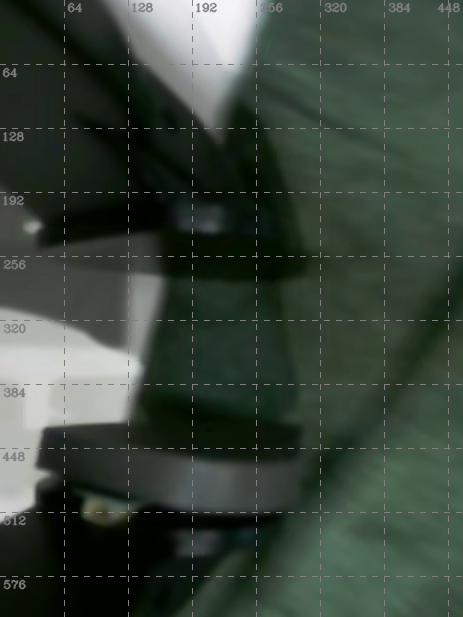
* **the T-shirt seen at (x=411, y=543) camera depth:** 141 mm
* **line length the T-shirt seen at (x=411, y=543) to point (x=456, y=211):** 77 mm
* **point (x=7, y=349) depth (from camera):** 136 mm
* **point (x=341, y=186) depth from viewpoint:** 122 mm
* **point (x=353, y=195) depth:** 122 mm
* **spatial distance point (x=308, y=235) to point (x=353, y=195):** 11 mm
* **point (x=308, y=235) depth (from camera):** 125 mm
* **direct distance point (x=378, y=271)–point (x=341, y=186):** 19 mm
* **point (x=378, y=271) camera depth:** 127 mm
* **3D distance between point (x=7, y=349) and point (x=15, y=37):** 86 mm
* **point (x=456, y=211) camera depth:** 122 mm
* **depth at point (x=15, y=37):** 63 mm
